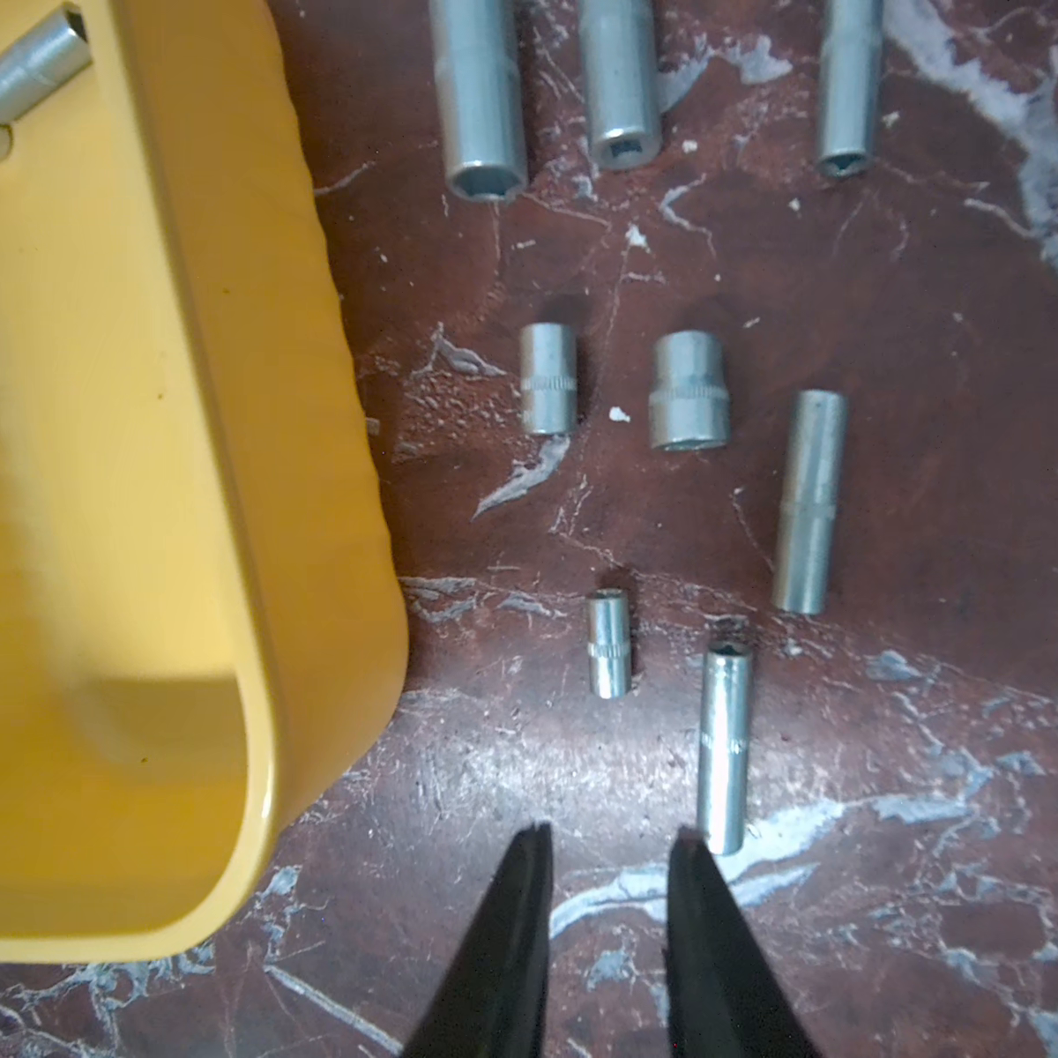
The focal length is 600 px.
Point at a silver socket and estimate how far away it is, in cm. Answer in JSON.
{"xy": [690, 398], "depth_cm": 13.1}
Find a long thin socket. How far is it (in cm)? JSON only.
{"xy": [820, 409], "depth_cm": 12.9}
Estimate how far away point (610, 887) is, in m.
0.17
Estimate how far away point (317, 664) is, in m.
0.13
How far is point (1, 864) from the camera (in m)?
0.16
